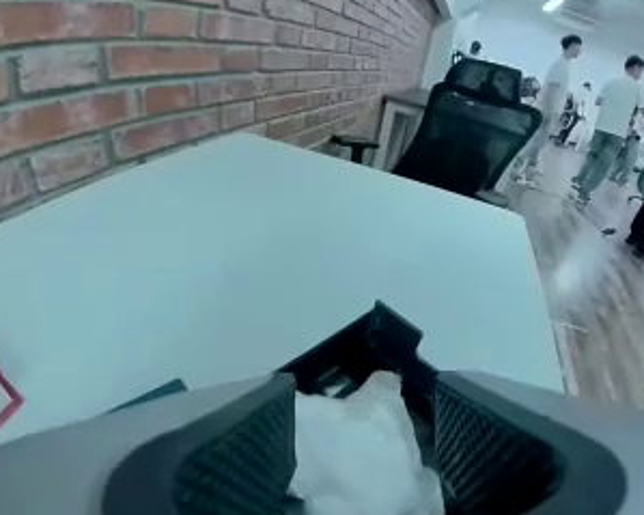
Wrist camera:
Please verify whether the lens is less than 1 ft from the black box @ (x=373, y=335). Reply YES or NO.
YES.
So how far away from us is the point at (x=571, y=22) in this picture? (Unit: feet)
10.9 ft.
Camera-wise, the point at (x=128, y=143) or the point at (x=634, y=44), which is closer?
The point at (x=128, y=143).
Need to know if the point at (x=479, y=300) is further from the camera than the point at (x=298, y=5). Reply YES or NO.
NO.
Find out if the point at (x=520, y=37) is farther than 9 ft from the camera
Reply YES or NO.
YES.
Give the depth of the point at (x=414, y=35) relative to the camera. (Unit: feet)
5.9 ft.
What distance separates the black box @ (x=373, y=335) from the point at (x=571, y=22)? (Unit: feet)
19.7 ft.
